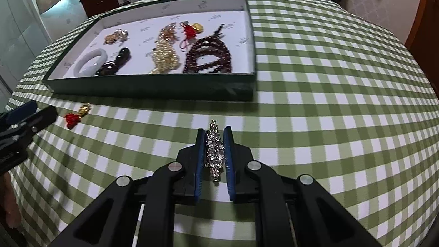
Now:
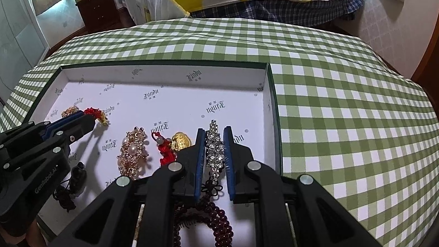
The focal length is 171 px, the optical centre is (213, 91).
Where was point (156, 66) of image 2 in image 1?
[179, 0]
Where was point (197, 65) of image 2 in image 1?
out of view
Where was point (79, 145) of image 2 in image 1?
[122, 47]
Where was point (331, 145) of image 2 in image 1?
[290, 30]
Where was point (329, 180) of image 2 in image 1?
[291, 41]
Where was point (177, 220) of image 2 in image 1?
[196, 52]
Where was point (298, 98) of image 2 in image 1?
[266, 13]
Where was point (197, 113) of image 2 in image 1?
[205, 19]
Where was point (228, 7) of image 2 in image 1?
out of view
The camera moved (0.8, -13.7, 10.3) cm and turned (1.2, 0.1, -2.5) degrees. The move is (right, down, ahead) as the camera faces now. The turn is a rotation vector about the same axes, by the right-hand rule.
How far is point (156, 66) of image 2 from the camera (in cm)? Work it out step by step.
Match in image 1: (179, 0)
Lens distortion: too large to triangulate
Estimated depth ≈ 18.1 cm
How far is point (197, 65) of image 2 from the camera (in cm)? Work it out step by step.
Match in image 1: out of view, so can't triangulate
Estimated depth ≈ 17.2 cm
